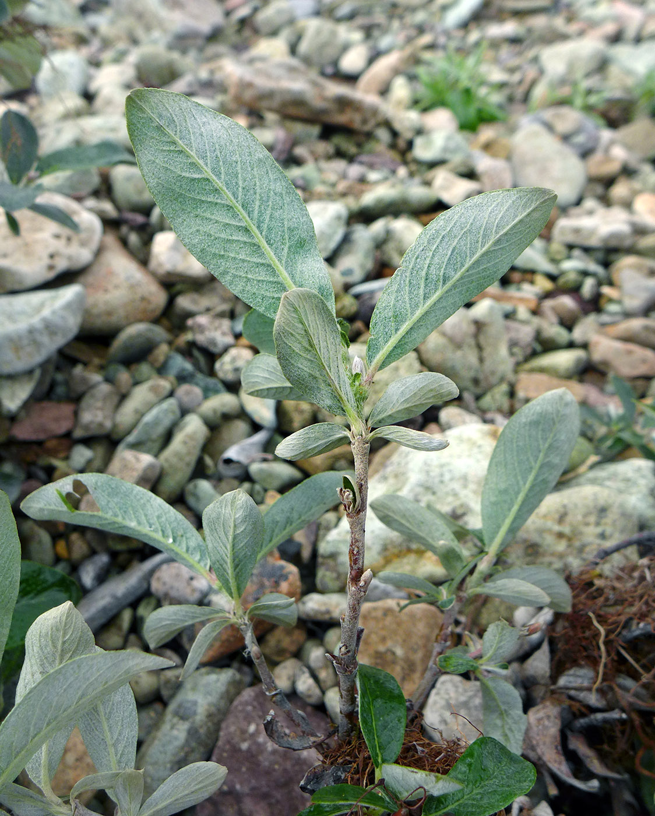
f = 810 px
Prompt: What is the direct line distance between the small green plant at (458, 87) and the large pale rock at (421, 485)? In m, please. Roughly is fine. Use a full sentence.
Response: As the crow flies, the small green plant at (458, 87) to the large pale rock at (421, 485) is 0.53 metres.

Prompt: gripper aperture needed for the young leaf at (225, 201)? In m, please. Roughly is fine. Use a full sentence.
Response: In reality, the young leaf at (225, 201) is 0.04 metres wide.

Prompt: Quick one: depth of the small green plant at (458, 87)? In m, please. Roughly is fine. Use a full sentence.
Response: From the lens, the small green plant at (458, 87) is about 0.78 metres away.

